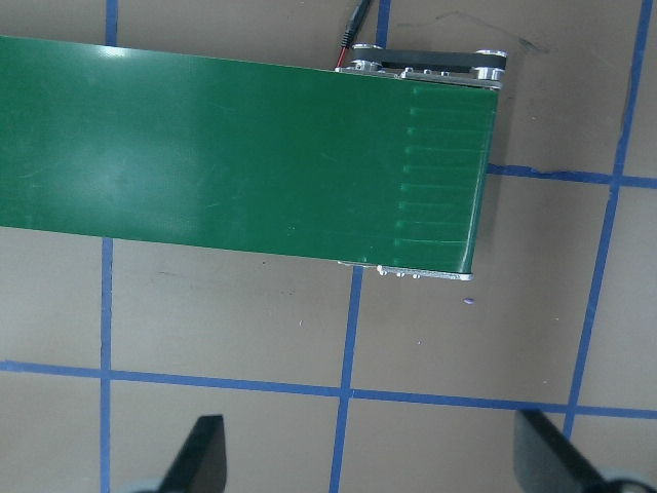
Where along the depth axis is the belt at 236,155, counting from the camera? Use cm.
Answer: 37.8 cm
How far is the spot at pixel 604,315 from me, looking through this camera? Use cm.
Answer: 47.8 cm
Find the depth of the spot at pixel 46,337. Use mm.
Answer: 474 mm
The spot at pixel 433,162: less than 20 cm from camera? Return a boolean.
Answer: False
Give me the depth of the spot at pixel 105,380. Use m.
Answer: 0.483 m
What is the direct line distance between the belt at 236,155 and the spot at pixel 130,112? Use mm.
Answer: 88 mm
